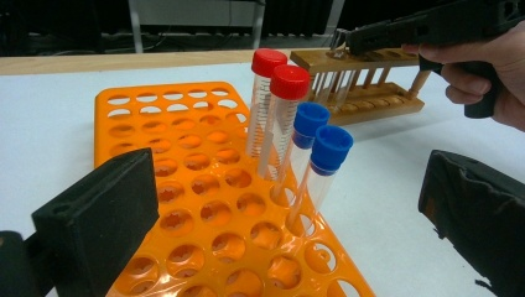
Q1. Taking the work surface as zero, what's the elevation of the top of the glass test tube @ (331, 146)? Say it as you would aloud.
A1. Twelve centimetres

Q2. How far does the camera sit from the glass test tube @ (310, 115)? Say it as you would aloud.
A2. Thirteen centimetres

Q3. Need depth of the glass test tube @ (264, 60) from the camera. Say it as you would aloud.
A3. Sixteen centimetres

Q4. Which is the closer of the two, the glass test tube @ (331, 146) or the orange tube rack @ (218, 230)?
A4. The glass test tube

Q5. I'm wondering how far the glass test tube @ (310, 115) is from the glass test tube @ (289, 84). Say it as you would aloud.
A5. Two centimetres

